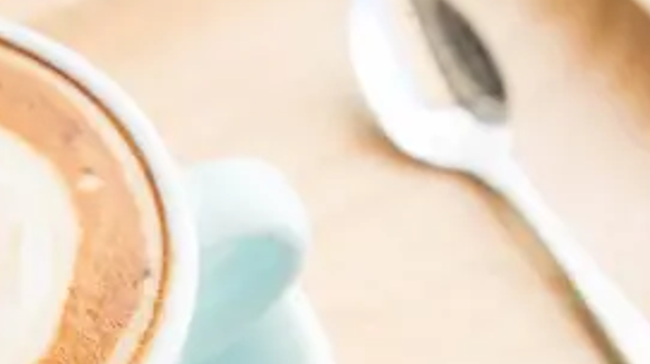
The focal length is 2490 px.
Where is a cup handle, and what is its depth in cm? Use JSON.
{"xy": [241, 247], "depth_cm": 32.5}
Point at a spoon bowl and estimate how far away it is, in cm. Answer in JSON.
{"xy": [423, 77], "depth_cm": 40.1}
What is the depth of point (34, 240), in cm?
32.2
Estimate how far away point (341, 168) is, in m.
0.395
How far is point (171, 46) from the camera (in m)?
0.419
